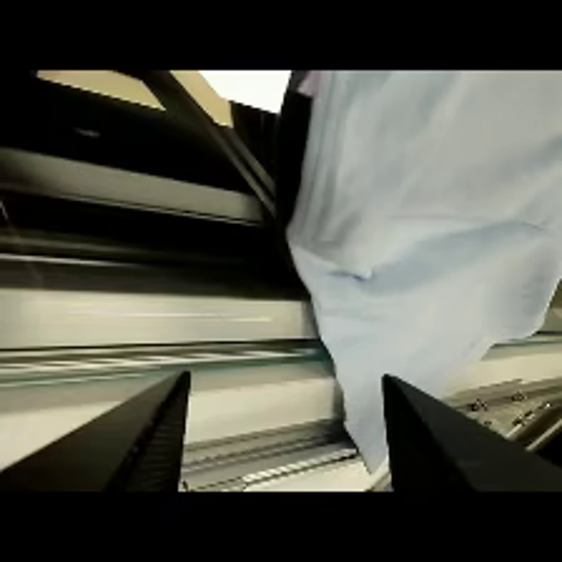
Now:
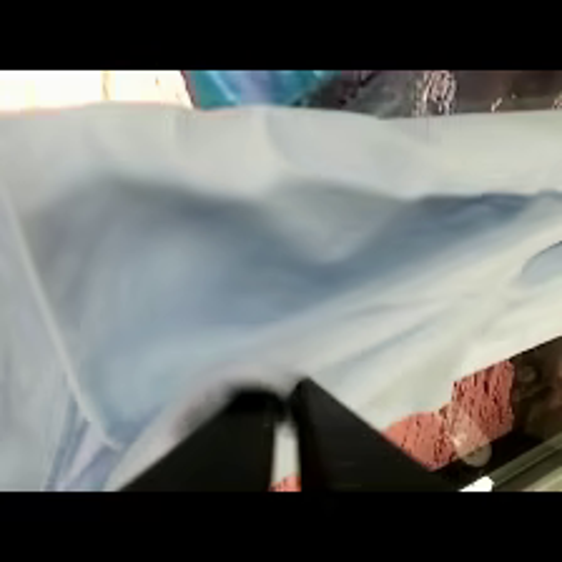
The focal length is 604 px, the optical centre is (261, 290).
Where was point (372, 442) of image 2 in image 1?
on the gripper
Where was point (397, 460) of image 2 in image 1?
on the gripper
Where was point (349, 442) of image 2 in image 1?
on the gripper
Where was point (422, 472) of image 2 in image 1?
on the gripper
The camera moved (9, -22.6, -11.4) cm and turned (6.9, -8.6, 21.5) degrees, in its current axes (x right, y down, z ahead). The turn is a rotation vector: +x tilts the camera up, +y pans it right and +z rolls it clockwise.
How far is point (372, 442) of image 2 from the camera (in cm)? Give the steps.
Match in image 1: it moves with the camera, so can't triangulate
Depth by eye ≈ 12.5 cm
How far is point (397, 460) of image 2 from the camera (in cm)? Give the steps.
Match in image 1: it moves with the camera, so can't triangulate
Depth by eye ≈ 11.7 cm
